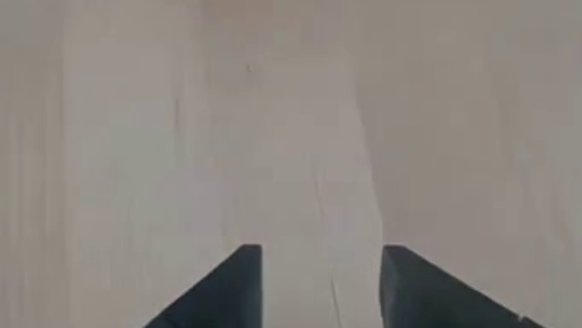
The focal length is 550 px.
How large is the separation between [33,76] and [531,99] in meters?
0.164

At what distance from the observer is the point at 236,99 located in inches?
7.12

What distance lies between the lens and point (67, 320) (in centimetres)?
15.2

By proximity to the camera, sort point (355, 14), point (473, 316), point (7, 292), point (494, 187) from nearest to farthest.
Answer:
1. point (473, 316)
2. point (7, 292)
3. point (494, 187)
4. point (355, 14)

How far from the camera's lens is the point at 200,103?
18.0 centimetres

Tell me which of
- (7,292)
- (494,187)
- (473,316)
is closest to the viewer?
(473,316)

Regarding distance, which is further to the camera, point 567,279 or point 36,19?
point 36,19

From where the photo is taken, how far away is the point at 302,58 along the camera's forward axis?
188 mm

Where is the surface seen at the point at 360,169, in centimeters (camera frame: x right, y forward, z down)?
(2.2, 17.4, 0.2)

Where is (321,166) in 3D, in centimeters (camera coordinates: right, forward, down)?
(0.9, 17.4, 0.1)

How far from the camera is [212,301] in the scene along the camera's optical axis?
0.077m

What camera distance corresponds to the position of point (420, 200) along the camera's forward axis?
0.172m

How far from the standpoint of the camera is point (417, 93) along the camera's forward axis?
0.609 ft

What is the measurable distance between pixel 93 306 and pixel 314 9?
0.121 m

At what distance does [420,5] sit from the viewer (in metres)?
0.199

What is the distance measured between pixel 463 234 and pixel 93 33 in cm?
13.6

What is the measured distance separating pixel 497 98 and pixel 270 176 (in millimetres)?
80

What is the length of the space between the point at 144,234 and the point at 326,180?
0.057m

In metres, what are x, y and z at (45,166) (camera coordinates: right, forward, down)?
(-0.075, 0.169, 0.001)

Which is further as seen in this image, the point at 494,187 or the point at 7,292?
the point at 494,187

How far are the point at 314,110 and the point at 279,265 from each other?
52 millimetres

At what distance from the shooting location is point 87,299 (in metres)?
0.155

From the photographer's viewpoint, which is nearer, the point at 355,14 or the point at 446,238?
the point at 446,238
